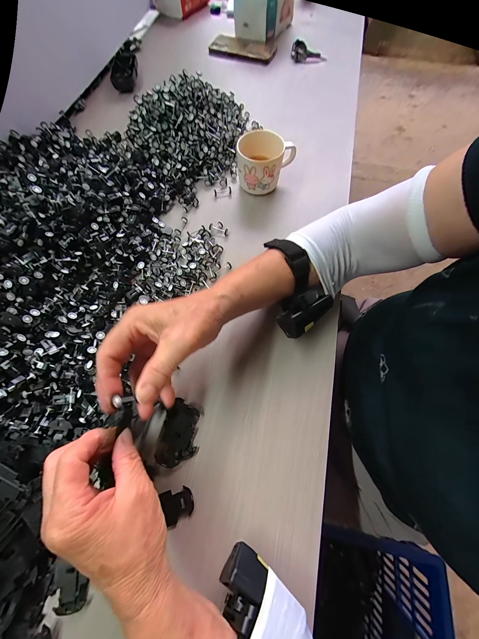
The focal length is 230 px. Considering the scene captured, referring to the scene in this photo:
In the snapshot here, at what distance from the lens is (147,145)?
1.330ft

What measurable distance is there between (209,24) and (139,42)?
0.748ft

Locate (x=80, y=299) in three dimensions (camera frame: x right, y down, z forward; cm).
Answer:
(-21.5, -2.7, 31.4)

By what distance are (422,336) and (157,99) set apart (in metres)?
0.510

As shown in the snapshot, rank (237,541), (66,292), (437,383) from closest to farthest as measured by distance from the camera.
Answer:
(437,383), (237,541), (66,292)

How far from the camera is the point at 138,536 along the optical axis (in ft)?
0.547

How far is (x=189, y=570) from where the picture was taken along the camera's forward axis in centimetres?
22.1

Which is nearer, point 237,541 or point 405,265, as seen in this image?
point 237,541

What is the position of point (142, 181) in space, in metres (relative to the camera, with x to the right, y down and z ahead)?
(-0.153, -0.219, 0.369)

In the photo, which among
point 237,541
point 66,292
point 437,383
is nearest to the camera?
point 437,383

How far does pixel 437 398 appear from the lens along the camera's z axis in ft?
0.650

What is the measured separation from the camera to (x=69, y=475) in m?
0.164

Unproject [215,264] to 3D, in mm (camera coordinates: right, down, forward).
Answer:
(-37, -84, 353)

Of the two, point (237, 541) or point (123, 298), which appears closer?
point (237, 541)

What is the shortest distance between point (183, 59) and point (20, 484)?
3.348ft

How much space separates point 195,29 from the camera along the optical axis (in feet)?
2.125

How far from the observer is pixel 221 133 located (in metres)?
0.408

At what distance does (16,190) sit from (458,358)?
21.39 inches

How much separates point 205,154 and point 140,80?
0.332 m

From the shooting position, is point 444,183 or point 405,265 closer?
point 444,183

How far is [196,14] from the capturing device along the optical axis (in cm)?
63.6

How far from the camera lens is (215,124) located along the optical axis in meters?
0.413

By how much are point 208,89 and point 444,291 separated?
507mm
